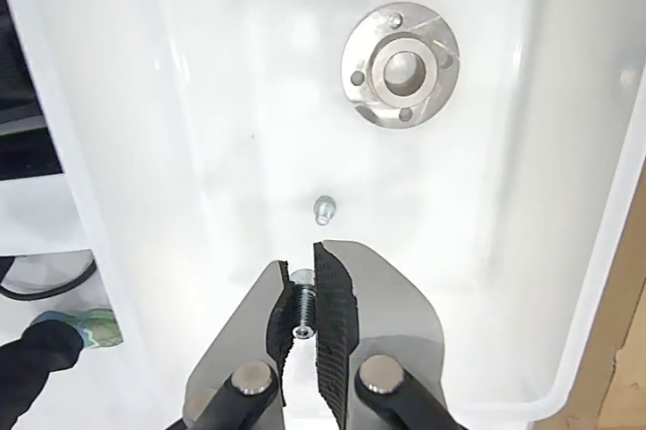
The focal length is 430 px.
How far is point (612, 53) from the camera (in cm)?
13.9
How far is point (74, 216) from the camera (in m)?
0.637
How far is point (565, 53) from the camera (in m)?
0.199
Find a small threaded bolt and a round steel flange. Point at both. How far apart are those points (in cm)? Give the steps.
Small threaded bolt: at (309, 305), depth: about 12.6 cm
Round steel flange: at (400, 56), depth: about 19.9 cm
Gap in the image plane: about 11.8 cm
Depth gap = 19.9 - 12.6 = 7.3 cm
Distance = sqrt(gap in the image plane^2 + depth gap^2) = sqrt(11.8^2 + 7.3^2) = 13.9 cm
